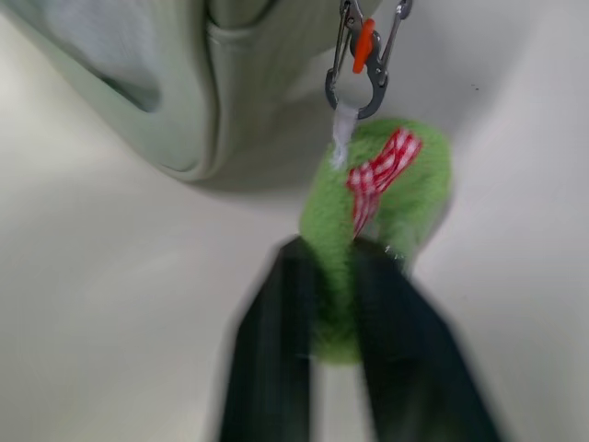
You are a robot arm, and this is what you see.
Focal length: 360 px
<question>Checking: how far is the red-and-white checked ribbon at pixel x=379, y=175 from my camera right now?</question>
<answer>3.6in.</answer>
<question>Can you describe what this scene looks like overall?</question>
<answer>A soft green fabric item with a checked ribbon lies on a pale, plain surface, attached by a white loop to a metal clip. A pale green object that looks like a bag or case is at the upper left. The dark, blurry fingers of a gripper reach in from the bottom over the green fabric item.</answer>
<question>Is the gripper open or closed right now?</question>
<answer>Nearly closed</answer>
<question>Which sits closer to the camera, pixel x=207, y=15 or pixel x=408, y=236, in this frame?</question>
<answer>Pixel x=207, y=15.</answer>
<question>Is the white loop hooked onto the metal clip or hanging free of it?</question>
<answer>The white loop appears to be hooked onto the metal clip.</answer>
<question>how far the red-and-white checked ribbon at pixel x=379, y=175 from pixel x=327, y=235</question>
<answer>0.8in.</answer>
